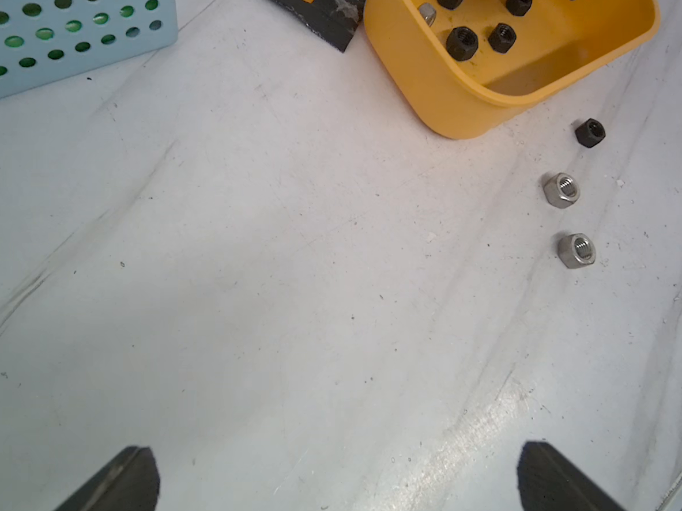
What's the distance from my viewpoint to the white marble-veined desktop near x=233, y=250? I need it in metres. Estimated at 0.237 m.
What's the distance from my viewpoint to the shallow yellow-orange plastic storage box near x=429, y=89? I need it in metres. Estimated at 0.272 m.
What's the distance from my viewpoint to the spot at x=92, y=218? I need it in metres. Estimated at 0.216 m.
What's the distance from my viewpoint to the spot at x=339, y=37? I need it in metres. Estimated at 0.296 m.
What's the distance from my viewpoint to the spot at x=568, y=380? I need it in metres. Estimated at 0.288 m.
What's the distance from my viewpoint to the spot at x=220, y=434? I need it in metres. Estimated at 0.211 m.
